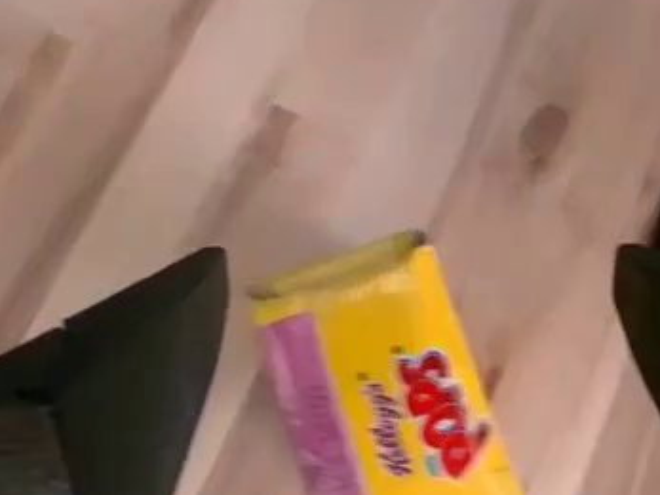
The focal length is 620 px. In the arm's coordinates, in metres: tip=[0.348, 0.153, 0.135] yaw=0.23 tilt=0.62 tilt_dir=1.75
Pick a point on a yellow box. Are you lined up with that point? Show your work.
Yellow box: at (371, 370)
Where the gripper would land if lowered vertically: (417, 277)
Gap right in the image ≈ -0.009 m
Gap up in the image ≈ -0.018 m
Image right, in the arm's axes = (cos(yaw), sin(yaw)) = (cos(0.23), sin(0.23)) = (0.974, 0.228)
Image up, in the arm's axes = (-sin(yaw), cos(yaw)) = (-0.228, 0.974)
Move = gap right × image right + gap up × image up = -0.009 × (0.974, 0.228) + (-0.018) × (-0.228, 0.974) = (-0.005, -0.020) m
New position = tip + move = (0.348, 0.153) + (-0.005, -0.020) = (0.343, 0.133) m
Length of the move = √((-0.005)² + (-0.020)²) = 0.021 m
Lined up (within 0.02 m)? 0.021 ≥ 0.02, so no
